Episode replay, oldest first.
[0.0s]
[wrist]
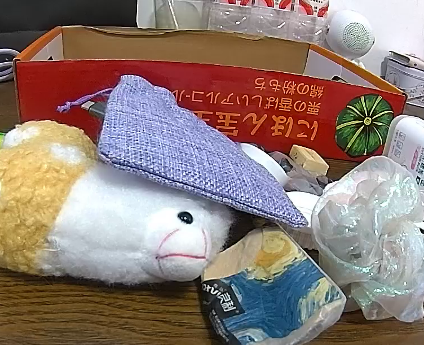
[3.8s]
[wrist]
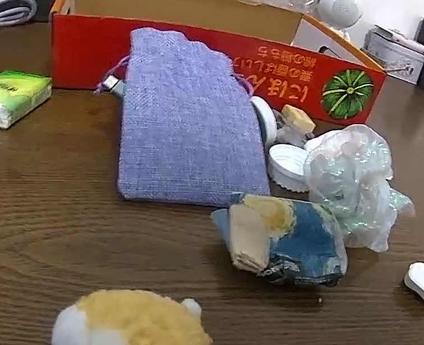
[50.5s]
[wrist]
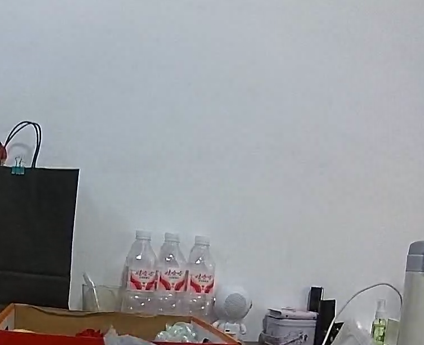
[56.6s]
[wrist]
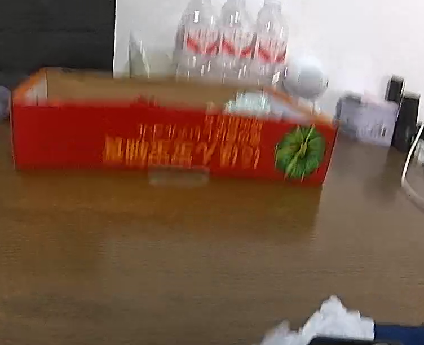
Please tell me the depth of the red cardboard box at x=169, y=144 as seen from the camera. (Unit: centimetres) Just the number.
39.4
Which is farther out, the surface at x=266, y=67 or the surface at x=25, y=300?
surface at x=266, y=67
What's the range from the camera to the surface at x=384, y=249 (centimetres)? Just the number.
33.7
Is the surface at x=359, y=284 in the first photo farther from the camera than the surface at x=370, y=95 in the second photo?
No
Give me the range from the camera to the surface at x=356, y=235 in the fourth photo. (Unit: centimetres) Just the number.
35.3
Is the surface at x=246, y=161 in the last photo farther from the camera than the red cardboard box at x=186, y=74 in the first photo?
Yes
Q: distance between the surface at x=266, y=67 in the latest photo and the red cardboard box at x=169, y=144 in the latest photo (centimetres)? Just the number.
38.9
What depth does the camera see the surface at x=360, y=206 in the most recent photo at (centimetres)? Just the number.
42.7
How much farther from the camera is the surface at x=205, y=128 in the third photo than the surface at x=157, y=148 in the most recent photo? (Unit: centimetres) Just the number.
56.2
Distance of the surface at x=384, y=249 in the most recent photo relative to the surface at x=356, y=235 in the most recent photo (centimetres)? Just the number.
2.9
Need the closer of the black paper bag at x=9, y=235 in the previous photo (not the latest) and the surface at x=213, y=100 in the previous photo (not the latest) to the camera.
black paper bag at x=9, y=235 in the previous photo (not the latest)
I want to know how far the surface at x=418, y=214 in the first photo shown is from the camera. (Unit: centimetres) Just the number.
17.6
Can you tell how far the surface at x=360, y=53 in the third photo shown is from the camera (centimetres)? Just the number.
115.2
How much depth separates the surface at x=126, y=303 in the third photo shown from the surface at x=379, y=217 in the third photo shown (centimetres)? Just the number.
27.4
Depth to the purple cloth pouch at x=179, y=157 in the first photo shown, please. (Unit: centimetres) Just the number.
18.0
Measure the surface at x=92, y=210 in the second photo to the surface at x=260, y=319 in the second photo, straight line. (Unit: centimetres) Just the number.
11.1
